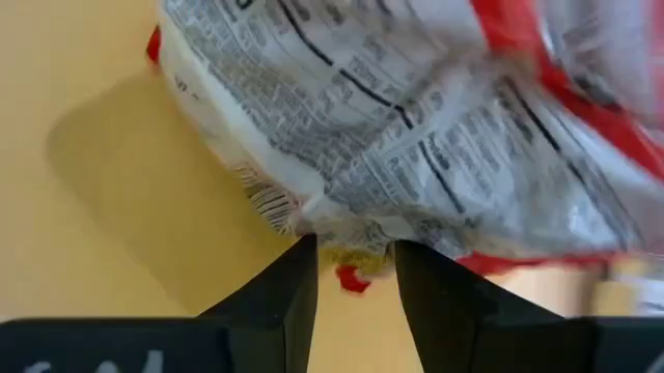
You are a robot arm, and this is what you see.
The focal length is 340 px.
[request] Next, the distance between the spot at <241, 244> and the spot at <173, 27>. [mm] A rough figure will do. Spell it out.
[reply] Eighty-nine millimetres.
[request] how far apart the spot at <485, 231> and the spot at <475, 116>
[mm] A rough figure will do. Spell it out.
[reply] Twenty-eight millimetres.
[request] The spot at <475, 116> — depth (mm)? A rough figure will do. Spell it out.
[reply] Seventy-five millimetres.
[request] From this vantage point, how far off is the spot at <525, 68> (mm)? A rough figure will do. Spell it out.
[reply] Seventy-two millimetres.
[request] What's the camera's distance to the spot at <173, 27> (mm)? A rough figure will do. Spell it out.
[reply] Seventy-nine millimetres.
